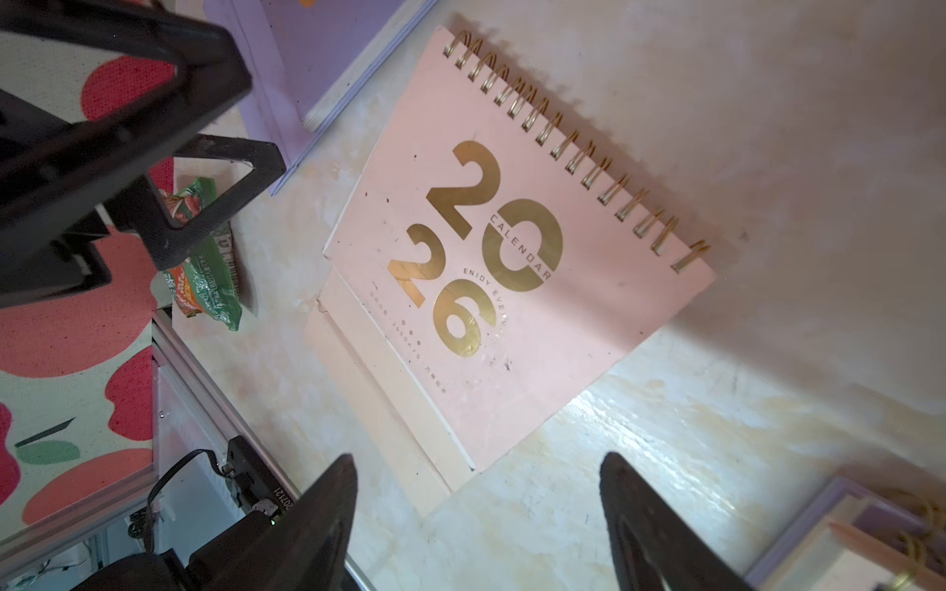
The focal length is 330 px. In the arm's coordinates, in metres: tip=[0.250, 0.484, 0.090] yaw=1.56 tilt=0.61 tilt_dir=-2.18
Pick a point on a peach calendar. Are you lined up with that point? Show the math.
Peach calendar: at (511, 256)
Going straight down, the gripper lands at: (552, 383)
Offset right in the image ≈ -0.022 m
Offset up in the image ≈ 0.056 m
Image right, in the arm's axes = (cos(yaw), sin(yaw)) = (cos(1.56), sin(1.56)) = (0.011, 1.000)
Image up, in the arm's axes = (-sin(yaw), cos(yaw)) = (-1.000, 0.011)
Move = offset right · image right + offset up · image up = -0.022 · (0.011, 1.000) + 0.056 · (-1.000, 0.011) = (-0.056, -0.021) m
New position = tip + move = (0.250, 0.484) + (-0.056, -0.021) = (0.194, 0.463) m
Length of the move = √((-0.056)² + (-0.021)²) = 0.060 m
Lined up (within 0.02 m)? 0.060 ≥ 0.02, so no
